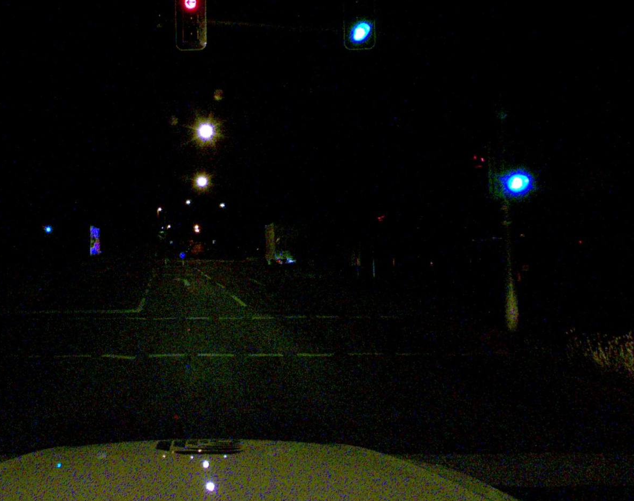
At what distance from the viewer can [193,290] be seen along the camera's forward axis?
1788 centimetres

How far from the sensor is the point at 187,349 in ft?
25.1

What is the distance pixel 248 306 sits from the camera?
13.2 m

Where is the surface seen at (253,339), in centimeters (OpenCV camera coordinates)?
(-105, 146, 865)

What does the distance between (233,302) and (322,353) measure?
7.04m

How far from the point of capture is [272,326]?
1008cm

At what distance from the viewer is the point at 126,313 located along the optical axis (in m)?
11.5

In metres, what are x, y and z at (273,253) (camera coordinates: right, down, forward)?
(-2.77, 0.22, 33.02)

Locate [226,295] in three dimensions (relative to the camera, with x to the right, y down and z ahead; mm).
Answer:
(-2827, 1421, 16284)

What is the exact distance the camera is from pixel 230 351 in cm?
759

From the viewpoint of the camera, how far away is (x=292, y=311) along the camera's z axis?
1245cm

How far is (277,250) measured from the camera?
31.9m

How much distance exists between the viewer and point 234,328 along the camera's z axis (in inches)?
381
